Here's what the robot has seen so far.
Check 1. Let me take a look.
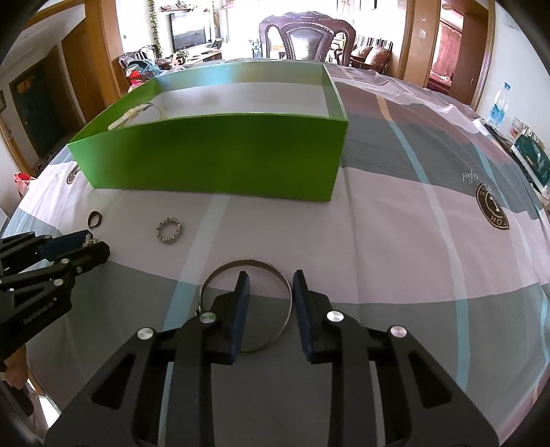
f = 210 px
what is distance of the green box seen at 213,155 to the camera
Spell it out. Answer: One hundred forty-two millimetres.
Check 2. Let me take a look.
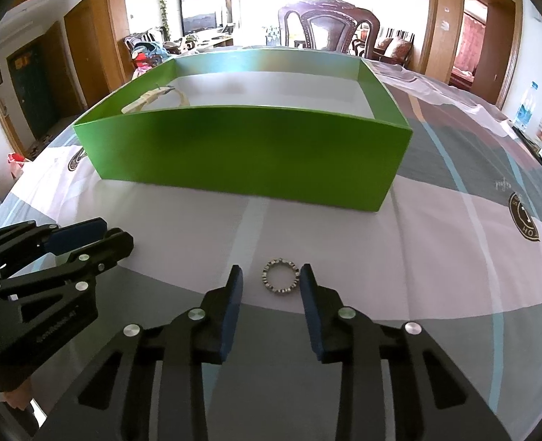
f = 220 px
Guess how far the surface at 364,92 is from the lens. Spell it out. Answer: Two hundred thirteen millimetres.
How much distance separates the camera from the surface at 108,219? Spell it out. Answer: One hundred fifty-nine millimetres.
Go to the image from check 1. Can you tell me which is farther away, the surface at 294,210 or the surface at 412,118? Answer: The surface at 412,118.
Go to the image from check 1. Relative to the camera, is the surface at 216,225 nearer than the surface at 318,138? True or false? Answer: False.
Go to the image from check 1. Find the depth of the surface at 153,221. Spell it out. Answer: One hundred sixty-one millimetres.
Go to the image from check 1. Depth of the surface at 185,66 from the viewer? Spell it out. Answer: Five hundred eighty-eight millimetres.
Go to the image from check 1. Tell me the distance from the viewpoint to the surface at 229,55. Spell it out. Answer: Three thousand six hundred ten millimetres.
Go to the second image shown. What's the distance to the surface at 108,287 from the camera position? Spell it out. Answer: One hundred twenty-three millimetres.
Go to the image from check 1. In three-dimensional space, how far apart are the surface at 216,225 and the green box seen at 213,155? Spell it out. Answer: Fifty-two millimetres.
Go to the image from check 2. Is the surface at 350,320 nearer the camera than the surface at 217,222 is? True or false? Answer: True.
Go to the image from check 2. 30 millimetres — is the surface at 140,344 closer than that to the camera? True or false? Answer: False.
